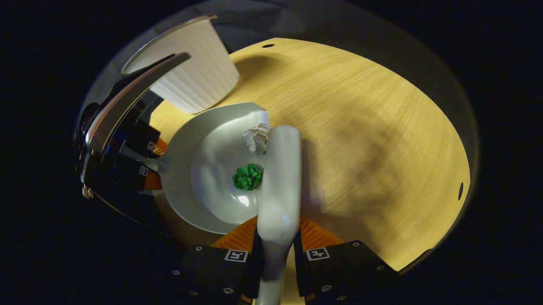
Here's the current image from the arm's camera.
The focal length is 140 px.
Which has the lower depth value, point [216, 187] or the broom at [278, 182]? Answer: broom at [278, 182]
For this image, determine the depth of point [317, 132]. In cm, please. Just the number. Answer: 19.0
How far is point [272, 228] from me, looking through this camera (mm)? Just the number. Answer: 98
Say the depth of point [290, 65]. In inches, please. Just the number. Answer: 10.3
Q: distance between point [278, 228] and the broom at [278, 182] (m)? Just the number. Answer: 0.046
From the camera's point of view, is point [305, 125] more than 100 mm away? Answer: Yes
